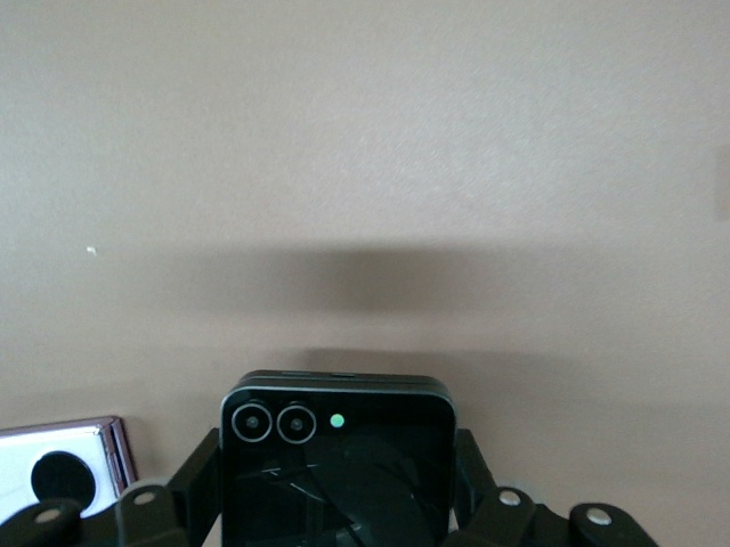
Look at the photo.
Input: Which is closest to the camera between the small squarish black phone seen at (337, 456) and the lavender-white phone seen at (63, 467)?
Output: small squarish black phone
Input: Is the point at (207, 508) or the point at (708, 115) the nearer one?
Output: point at (207, 508)
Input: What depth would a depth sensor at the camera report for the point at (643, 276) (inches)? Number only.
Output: 7.1
